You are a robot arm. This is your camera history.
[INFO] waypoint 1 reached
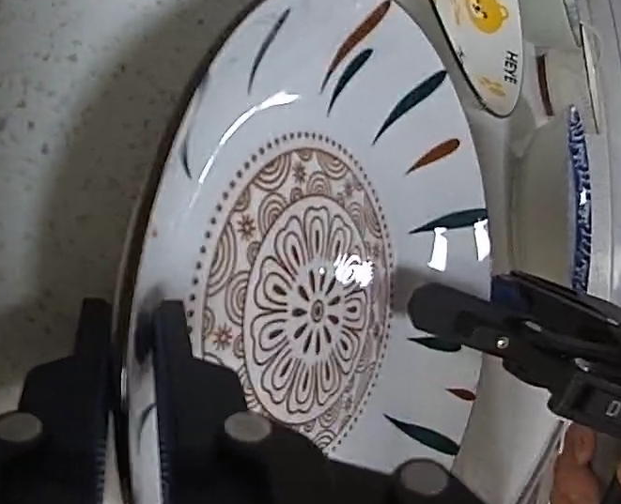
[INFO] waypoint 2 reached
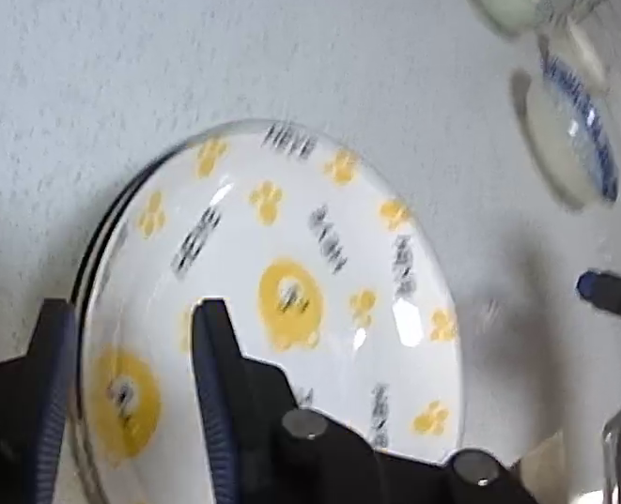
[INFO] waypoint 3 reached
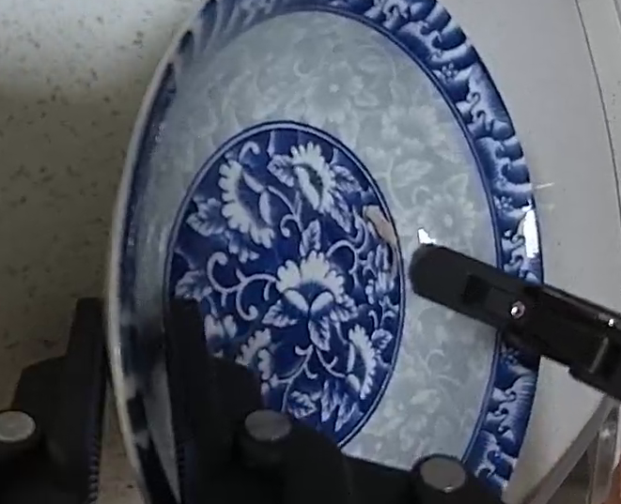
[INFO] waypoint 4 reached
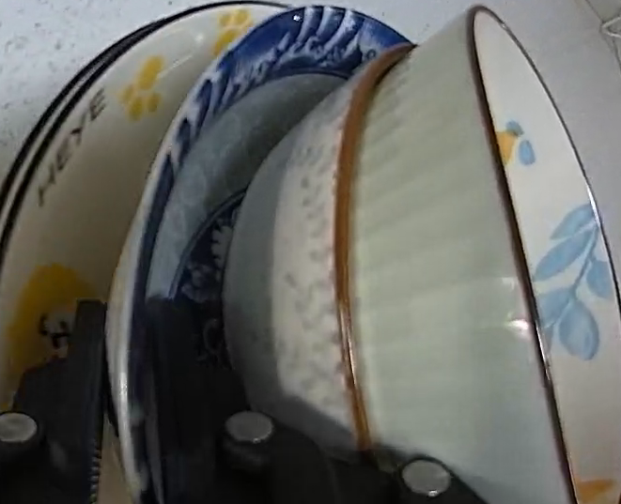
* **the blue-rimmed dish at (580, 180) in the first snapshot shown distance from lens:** 0.480 m.
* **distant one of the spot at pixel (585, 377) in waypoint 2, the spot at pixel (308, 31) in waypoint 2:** The spot at pixel (585, 377) in waypoint 2.
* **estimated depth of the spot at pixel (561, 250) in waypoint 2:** 0.553 m.
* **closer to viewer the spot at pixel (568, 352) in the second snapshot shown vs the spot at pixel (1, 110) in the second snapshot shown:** The spot at pixel (1, 110) in the second snapshot shown.
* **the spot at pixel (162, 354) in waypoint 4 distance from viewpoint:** 0.100 m.
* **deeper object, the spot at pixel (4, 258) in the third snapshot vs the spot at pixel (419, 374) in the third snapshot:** The spot at pixel (419, 374) in the third snapshot.
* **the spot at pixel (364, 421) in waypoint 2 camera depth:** 0.287 m.
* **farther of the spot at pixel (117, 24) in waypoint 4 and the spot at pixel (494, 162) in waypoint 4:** The spot at pixel (117, 24) in waypoint 4.
